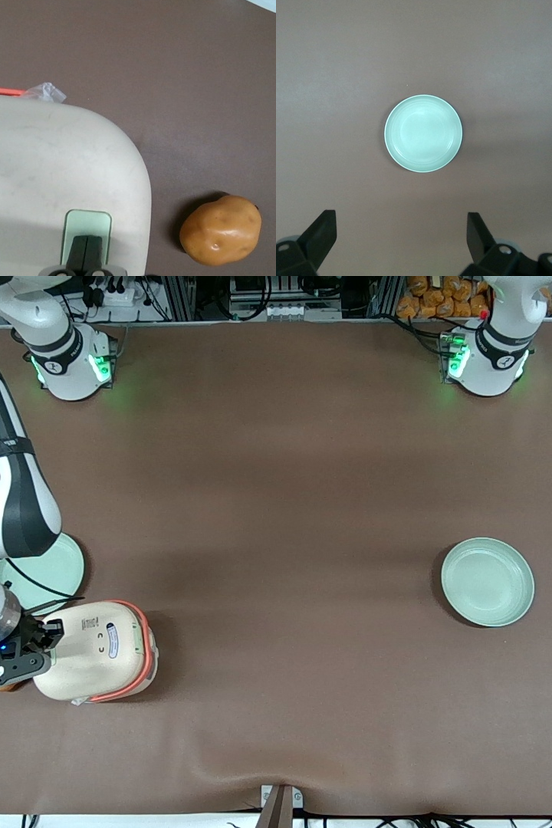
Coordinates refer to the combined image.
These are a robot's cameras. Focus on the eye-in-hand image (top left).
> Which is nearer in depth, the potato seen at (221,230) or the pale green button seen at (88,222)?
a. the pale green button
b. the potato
a
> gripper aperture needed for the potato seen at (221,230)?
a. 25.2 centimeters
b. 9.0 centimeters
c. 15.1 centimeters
b
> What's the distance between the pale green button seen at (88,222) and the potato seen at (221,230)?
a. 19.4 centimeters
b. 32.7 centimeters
a
